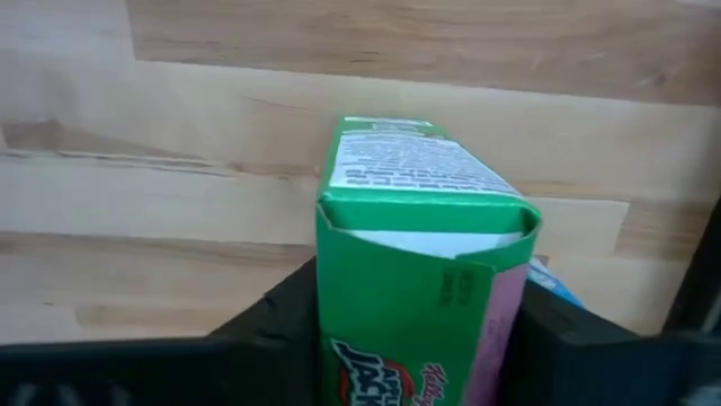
farther object (point (597, 306) | point (55, 219)): point (597, 306)
the green cereal box at (423, 276) depth estimate: 6.0 cm
camera-nearest of point (470, 352) and point (620, 157): point (470, 352)
distance between point (470, 352) and the green cereal box at (423, 276): 1.8 cm
